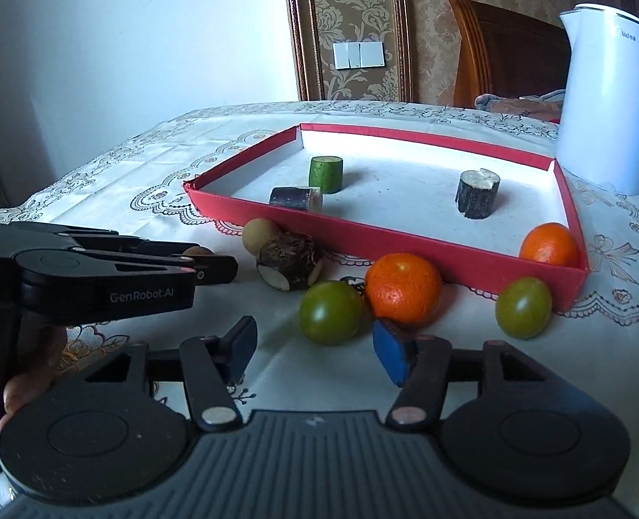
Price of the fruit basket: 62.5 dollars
What's the as-the-crow-flies distance from the green tomato seen at (331, 313) to the spot at pixel (181, 276)? Round it. Spell it out. -> Seven centimetres
Which one is farther, camera-wise: the spot at pixel (451, 305) or the spot at pixel (99, 394)? -> The spot at pixel (451, 305)
does the camera sit more than 8 centimetres from the green tomato seen at (331, 313) -> Yes
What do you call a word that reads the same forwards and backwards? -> A palindrome
From this vantage point, how far off is the spot at pixel (278, 220)? Round it. Spell it out. -> Twenty-four centimetres
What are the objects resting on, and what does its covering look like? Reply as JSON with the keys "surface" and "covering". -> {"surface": "table", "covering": "white tablecloth with a decorative pattern"}
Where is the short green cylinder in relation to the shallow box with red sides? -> The short green cylinder is standing inside the shallow box with red sides.
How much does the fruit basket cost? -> The fruit basket costs 62.5 dollars.
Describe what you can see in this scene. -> A table with a patterned cloth holds a shallow box, some small orange and green fruits, and several short cylindrical pieces. Black gripper parts fill the foreground, and another black device comes in from the left. Behind the table are a white jug-like container, a wooden chair back and a wall with switches.
